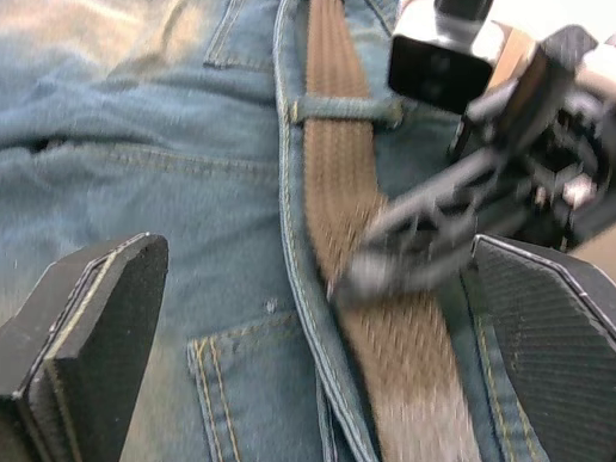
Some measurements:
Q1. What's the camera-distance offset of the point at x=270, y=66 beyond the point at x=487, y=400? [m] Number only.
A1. 0.104

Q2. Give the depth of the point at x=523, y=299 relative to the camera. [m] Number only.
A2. 0.085

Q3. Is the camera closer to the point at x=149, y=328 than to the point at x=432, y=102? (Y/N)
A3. Y

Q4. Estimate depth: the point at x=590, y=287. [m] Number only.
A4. 0.072

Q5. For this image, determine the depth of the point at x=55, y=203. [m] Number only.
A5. 0.214

